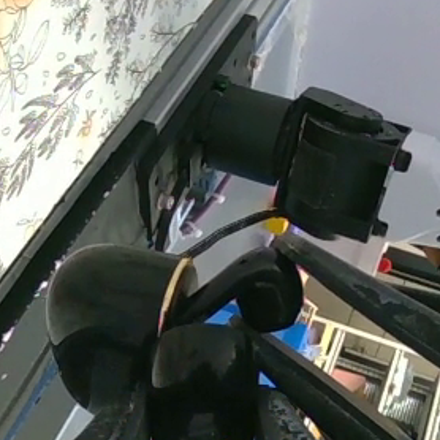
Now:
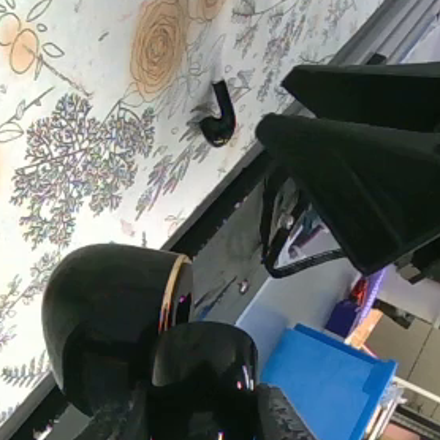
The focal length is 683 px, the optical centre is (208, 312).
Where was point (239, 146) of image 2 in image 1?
[95, 133]
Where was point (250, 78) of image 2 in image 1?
[93, 61]
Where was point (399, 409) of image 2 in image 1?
[343, 353]
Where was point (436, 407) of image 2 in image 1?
[378, 347]
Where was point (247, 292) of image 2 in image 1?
hidden
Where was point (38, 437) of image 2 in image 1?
out of view
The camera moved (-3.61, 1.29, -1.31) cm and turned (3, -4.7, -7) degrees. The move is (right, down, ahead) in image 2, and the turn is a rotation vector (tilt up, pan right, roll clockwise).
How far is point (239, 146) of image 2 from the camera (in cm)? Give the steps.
Same point in image 1: (95, 133)
Lens distortion: small
Without the rotation = (95, 133) rotated by (-3, 4.7, 7) degrees = (173, 163)
Parallax in x = 173 - 239 = -66 px
Pixels from centre = 173 - 208 = -35 px
Depth = (focal length * move right - pixels from centre * move ahead) / parallax = (683 * (-3.61) - (-35) * (-1.31)) / (-66) = (-2465.63 - 45.85) / (-66) = -2511.48 / (-66) = 38.1 cm
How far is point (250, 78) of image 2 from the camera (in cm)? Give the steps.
Same point in image 1: (93, 61)
Lens distortion: small
Without the rotation = (93, 61) rotated by (-3, 4.7, 7) degrees = (180, 94)
Parallax in x = 180 - 250 = -70 px
Pixels from centre = 180 - 208 = -28 px
Depth = (focal length * move right - pixels from centre * move ahead) / parallax = (683 * (-3.61) - (-28) * (-1.31)) / (-70) = (-2465.63 - 36.68) / (-70) = -2502.31 / (-70) = 35.7 cm
